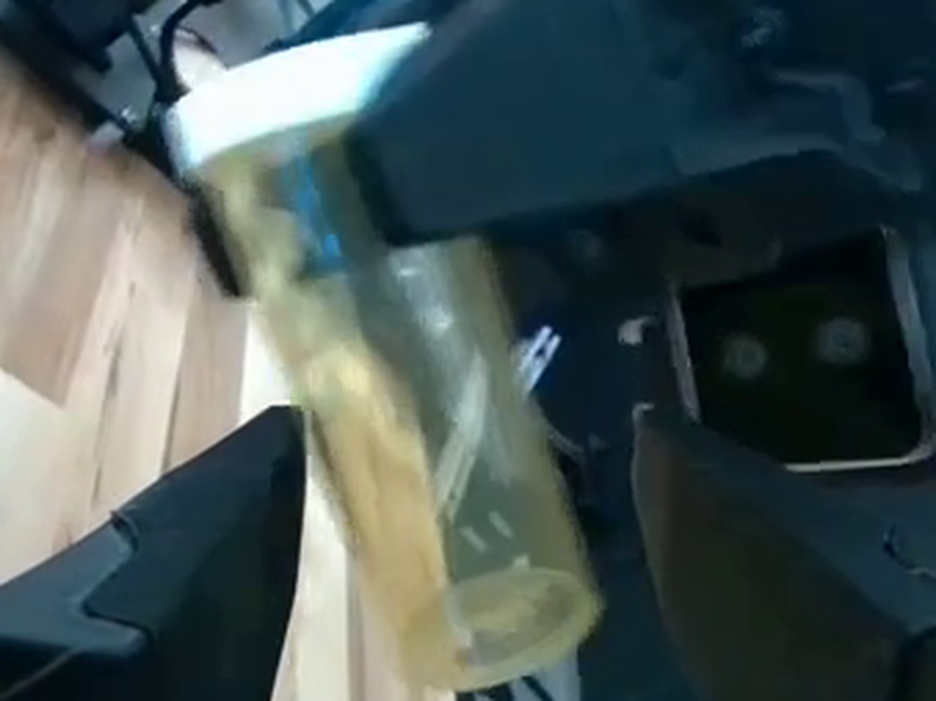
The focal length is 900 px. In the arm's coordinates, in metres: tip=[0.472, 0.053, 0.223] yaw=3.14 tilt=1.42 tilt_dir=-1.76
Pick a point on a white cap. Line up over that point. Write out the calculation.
White cap: at (310, 84)
Going straight down, the gripper lands at: (488, 453)
Offset right in the picture ≈ -0.045 m
Offset up in the picture ≈ 0.017 m
Picture right, in the arm's axes = (cos(yaw), sin(yaw)) = (cos(3.14), sin(3.14)) = (-1.000, 0.002)
Picture up, in the arm's axes = (-sin(yaw), cos(yaw)) = (-0.002, -1.000)
Move = offset right × picture right + offset up × picture up = -0.045 × (-1.000, 0.002) + 0.017 × (-0.002, -1.000) = (0.045, -0.017) m
Goal = tip + move = (0.472, 0.053) + (0.045, -0.017) = (0.517, 0.036) m
Distance to move = √(0.045² + (-0.017)²) = 0.048 m
Lined up to begin with (within 0.02 m)? 0.048 ≥ 0.02, so no
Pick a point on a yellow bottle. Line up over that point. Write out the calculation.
Yellow bottle: at (385, 318)
Going straight down, the gripper lands at: (488, 453)
Offset right in the picture ≈ -0.020 m
Offset up in the picture ≈ 0.006 m
Picture right, in the arm's axes = (cos(yaw), sin(yaw)) = (cos(3.14), sin(3.14)) = (-1.000, 0.002)
Picture up, in the arm's axes = (-sin(yaw), cos(yaw)) = (-0.002, -1.000)
Move = offset right × picture right + offset up × picture up = -0.020 × (-1.000, 0.002) + 0.006 × (-0.002, -1.000) = (0.020, -0.006) m
Goal = tip + move = (0.472, 0.053) + (0.020, -0.006) = (0.492, 0.047) m
Distance to move = √(0.020² + (-0.006)²) = 0.021 m
Lined up to begin with (within 0.02 m)? 0.021 ≥ 0.02, so no
